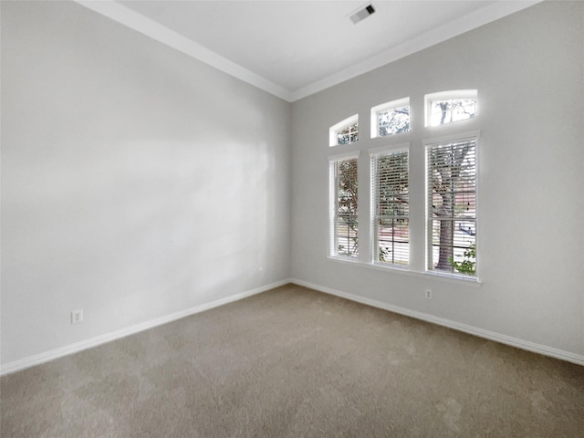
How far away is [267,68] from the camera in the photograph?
155 inches

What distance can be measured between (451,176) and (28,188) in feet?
14.1

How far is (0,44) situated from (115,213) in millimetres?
1626

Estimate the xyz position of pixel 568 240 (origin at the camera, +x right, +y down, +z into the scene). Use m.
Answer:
(2.54, 0.20, 2.36)

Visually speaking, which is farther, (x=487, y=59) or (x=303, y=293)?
(x=303, y=293)

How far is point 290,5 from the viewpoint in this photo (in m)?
2.71

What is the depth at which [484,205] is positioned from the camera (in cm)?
279

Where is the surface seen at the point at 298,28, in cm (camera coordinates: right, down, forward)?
(8, -226, 306)

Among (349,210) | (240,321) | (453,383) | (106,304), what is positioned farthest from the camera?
(349,210)

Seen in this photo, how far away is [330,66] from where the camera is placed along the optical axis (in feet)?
12.6

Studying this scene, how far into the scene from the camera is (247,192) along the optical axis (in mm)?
4074

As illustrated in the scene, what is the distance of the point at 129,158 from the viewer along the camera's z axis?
2.84 metres

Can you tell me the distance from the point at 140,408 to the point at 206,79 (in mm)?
3675

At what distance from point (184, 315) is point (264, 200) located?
2.08 m

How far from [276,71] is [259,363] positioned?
13.1ft

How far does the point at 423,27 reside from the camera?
304cm

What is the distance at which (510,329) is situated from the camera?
104 inches

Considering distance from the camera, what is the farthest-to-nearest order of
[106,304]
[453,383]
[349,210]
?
[349,210] > [106,304] > [453,383]

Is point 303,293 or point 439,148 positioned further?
point 303,293

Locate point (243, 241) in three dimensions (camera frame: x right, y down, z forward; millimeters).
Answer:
(-764, 350, 4020)

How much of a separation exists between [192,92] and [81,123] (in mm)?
1360

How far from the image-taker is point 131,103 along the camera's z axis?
2.87m

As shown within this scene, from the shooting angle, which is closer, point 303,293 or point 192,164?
point 192,164
